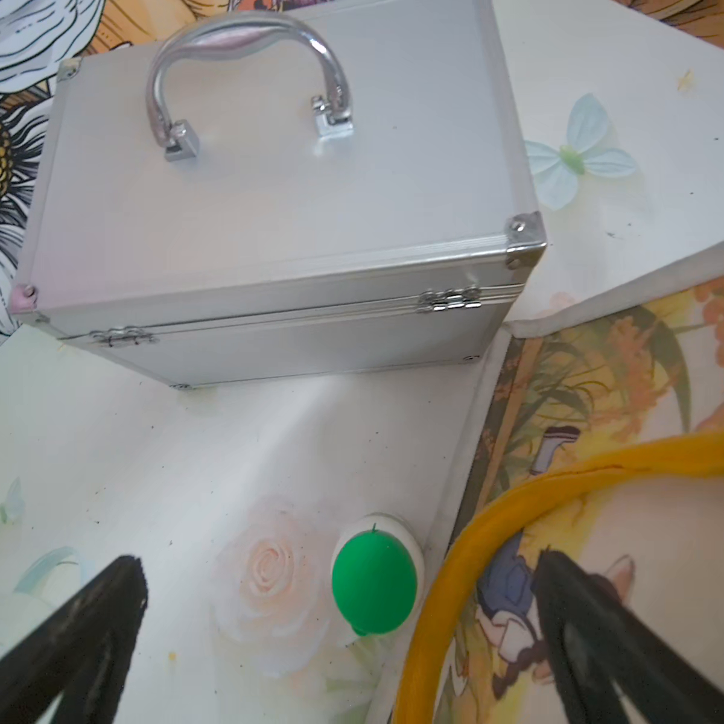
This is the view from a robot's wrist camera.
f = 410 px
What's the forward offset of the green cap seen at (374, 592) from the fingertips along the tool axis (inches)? About 2.4 in, forward only.
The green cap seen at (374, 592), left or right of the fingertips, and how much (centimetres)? 1.5 cm to the right, roughly.
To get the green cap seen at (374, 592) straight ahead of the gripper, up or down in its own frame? Move the gripper down.
